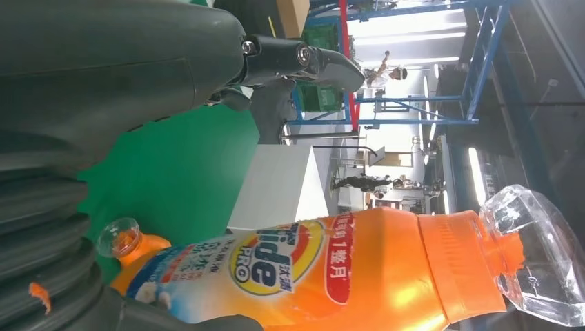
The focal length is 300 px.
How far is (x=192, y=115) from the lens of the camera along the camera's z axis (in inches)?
25.76

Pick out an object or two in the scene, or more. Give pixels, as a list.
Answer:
- held orange bottle [332,269]
